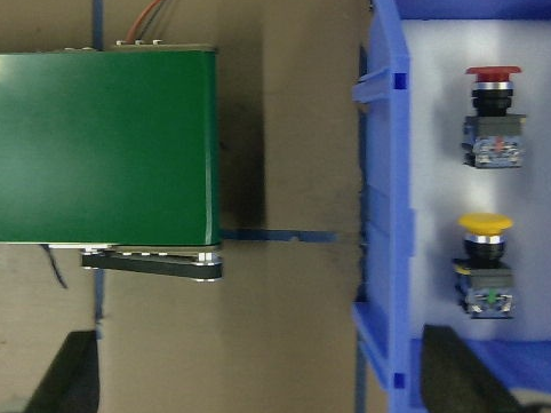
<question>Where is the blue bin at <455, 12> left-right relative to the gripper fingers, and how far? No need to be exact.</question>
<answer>Right by 0.18 m.</answer>
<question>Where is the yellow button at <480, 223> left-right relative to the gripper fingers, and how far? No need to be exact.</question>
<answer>Right by 0.19 m.</answer>
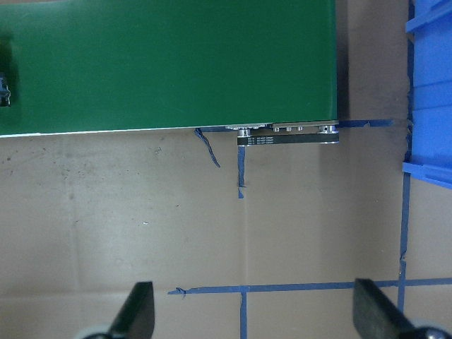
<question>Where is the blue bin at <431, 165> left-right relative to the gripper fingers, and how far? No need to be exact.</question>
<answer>Right by 0.24 m.</answer>
